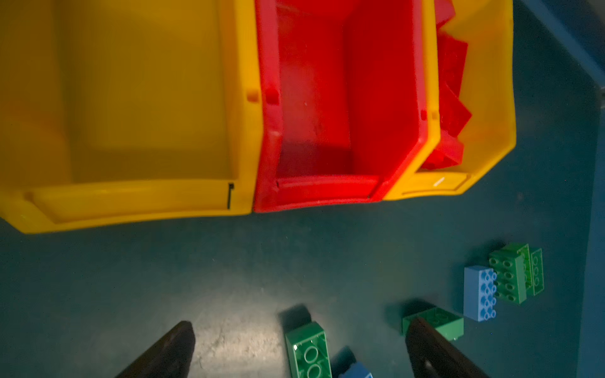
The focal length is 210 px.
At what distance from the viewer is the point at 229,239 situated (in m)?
0.177

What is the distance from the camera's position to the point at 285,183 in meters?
0.139

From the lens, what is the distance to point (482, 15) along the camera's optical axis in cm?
19.5

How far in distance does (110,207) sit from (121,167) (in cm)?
4.4

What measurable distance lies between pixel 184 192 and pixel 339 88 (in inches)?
6.58

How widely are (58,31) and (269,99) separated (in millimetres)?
150

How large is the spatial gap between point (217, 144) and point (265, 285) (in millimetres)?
120

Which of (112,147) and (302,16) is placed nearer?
(112,147)

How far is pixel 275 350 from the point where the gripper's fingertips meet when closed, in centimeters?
12.8

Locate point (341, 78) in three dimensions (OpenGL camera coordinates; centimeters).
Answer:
(4.1, 11.1, -20.8)

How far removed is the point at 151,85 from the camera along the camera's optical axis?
0.504 feet

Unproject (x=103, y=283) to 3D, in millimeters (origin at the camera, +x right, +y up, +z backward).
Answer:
(-136, -54, -146)

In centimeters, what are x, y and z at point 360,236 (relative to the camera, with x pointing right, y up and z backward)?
(6.5, -3.8, -22.7)

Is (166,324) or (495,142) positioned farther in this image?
(495,142)

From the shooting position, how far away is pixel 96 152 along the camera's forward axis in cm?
14.2

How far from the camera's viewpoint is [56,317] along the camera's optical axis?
137 mm

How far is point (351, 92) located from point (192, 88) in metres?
0.141

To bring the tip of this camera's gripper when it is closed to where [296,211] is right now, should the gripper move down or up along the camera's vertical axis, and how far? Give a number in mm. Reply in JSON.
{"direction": "up", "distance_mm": 39}

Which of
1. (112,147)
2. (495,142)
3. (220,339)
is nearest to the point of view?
(112,147)

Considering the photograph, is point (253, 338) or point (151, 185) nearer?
point (151, 185)

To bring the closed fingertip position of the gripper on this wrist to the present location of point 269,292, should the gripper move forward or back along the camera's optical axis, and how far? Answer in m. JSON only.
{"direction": "forward", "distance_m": 0.096}

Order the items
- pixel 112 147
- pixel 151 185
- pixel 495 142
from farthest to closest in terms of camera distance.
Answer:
1. pixel 495 142
2. pixel 112 147
3. pixel 151 185

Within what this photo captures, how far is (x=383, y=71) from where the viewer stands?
169 millimetres

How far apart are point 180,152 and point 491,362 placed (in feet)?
1.624

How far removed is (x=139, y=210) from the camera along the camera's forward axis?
12.5 centimetres

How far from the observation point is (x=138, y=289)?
0.154 meters

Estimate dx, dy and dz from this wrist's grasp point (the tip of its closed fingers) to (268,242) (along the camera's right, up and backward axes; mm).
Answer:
(-27, 14, -96)
